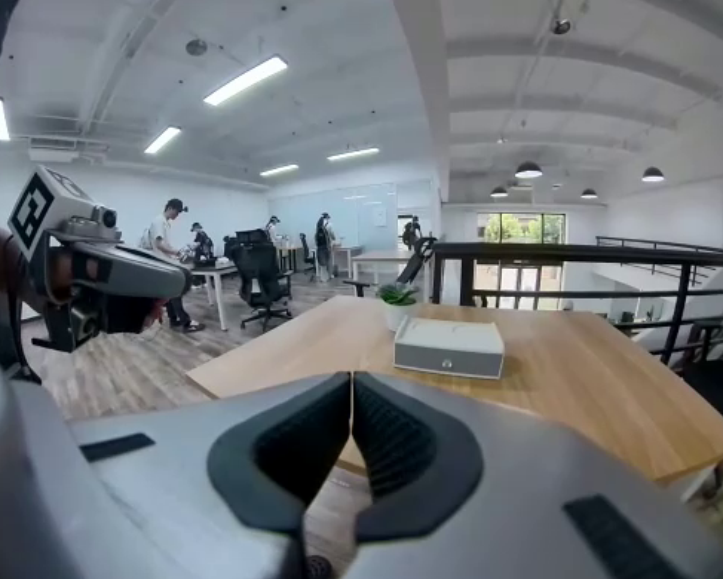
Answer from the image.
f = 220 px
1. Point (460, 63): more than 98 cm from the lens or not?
yes
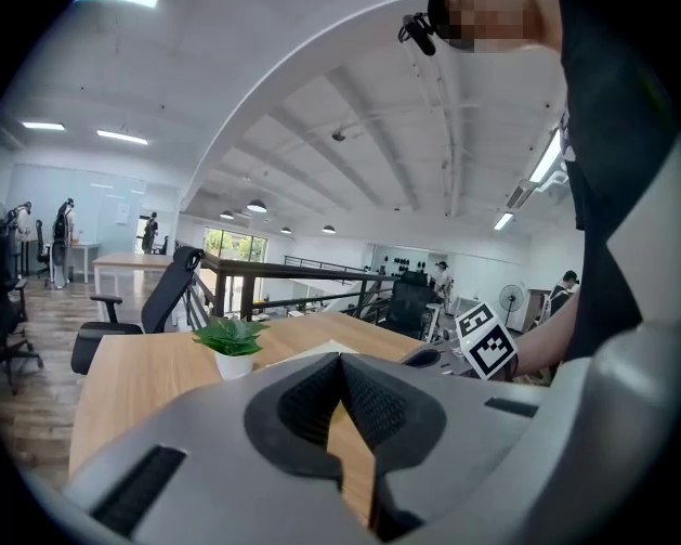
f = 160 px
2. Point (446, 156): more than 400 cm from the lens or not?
no
